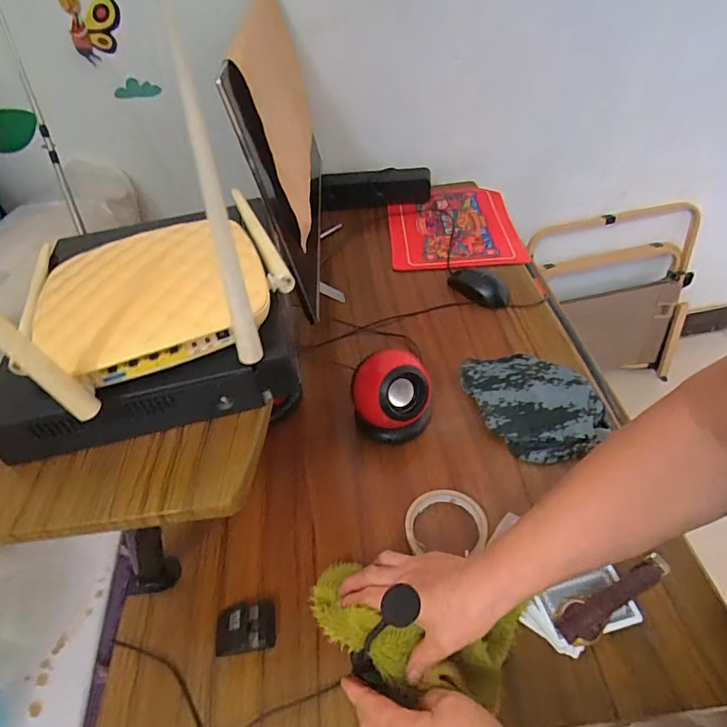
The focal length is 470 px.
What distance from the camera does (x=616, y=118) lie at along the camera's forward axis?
121.1 cm

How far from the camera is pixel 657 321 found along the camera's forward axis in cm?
141.1

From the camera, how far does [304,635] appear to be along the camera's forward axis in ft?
1.52

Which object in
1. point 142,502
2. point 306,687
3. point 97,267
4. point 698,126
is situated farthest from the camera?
point 698,126

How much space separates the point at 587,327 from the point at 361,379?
3.478 ft

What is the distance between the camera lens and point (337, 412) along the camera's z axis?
0.64 meters

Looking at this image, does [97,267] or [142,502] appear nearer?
[142,502]

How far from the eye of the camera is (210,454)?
34.1 cm

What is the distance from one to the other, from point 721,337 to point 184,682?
1.86m

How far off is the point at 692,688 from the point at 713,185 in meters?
1.34

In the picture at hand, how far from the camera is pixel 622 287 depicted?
136.8 cm

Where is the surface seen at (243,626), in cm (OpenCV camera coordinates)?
(-11.8, 25.9, 46.6)

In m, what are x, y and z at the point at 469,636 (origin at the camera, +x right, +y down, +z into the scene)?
(0.085, 0.218, 0.378)

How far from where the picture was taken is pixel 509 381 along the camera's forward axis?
643 mm

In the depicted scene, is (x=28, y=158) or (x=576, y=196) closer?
(x=28, y=158)

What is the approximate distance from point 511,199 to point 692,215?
504 millimetres

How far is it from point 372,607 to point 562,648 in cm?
17.7

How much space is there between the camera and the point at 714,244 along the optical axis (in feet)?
4.39

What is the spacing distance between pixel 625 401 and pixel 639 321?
11.53 inches

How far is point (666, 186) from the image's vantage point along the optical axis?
1.28 m

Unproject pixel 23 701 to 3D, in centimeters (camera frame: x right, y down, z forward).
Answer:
(-42.4, 42.1, 59.2)

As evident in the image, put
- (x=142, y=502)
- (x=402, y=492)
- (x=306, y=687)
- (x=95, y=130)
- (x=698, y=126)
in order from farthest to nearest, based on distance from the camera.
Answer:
(x=698, y=126) → (x=95, y=130) → (x=402, y=492) → (x=306, y=687) → (x=142, y=502)

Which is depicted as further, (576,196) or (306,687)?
(576,196)
